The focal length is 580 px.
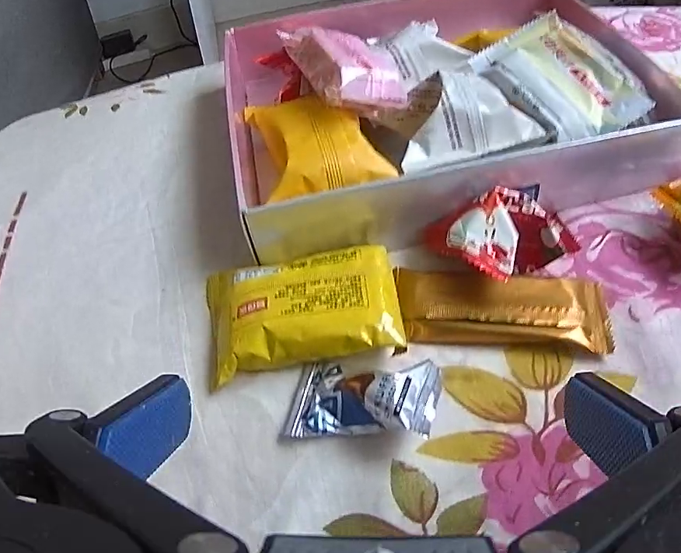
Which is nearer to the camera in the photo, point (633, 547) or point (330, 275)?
point (633, 547)

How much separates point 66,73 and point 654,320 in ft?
3.07

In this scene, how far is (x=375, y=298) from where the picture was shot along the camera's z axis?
241mm

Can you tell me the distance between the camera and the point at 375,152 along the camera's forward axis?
27.7 cm

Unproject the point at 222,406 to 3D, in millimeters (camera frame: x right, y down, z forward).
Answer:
(-50, 55, 239)

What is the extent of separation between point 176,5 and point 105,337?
1.03 m

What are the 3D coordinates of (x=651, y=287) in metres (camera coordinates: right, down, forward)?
(0.148, 0.007, 0.249)

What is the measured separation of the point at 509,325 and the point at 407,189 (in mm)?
75

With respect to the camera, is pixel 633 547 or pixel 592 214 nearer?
pixel 633 547

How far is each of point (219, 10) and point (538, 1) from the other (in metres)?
0.97

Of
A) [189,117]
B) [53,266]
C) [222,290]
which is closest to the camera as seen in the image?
[222,290]

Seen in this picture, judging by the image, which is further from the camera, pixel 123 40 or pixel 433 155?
pixel 123 40

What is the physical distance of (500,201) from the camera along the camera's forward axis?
254 millimetres

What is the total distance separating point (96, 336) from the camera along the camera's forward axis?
0.882ft

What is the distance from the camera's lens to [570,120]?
0.27 meters

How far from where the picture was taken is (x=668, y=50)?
15.56 inches

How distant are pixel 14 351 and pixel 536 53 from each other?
323mm

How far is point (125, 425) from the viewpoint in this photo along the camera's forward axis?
0.364ft

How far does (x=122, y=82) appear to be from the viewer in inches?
41.25

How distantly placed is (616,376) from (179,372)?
191 mm

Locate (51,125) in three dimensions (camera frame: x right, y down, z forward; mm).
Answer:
(-227, -114, 401)

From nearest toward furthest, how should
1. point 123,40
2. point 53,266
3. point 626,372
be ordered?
point 626,372 < point 53,266 < point 123,40

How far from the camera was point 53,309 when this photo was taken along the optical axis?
0.926 ft
